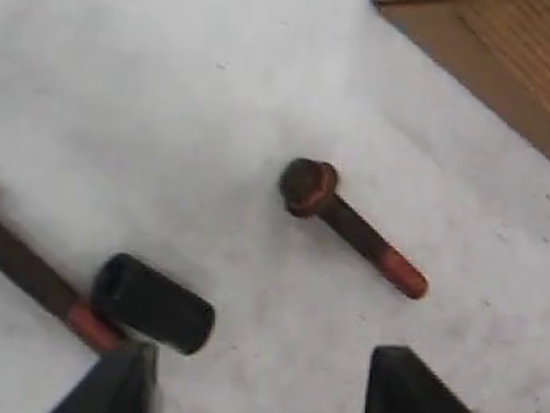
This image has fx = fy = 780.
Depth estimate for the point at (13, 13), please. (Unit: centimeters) 20.5 centimeters
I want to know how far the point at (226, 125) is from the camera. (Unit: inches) 9.6 inches
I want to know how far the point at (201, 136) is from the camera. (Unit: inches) 9.4 inches
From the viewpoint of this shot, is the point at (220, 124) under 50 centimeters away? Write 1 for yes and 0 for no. 1
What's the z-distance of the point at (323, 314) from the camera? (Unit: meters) 0.275 meters
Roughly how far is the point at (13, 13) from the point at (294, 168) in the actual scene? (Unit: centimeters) 9.6 centimeters
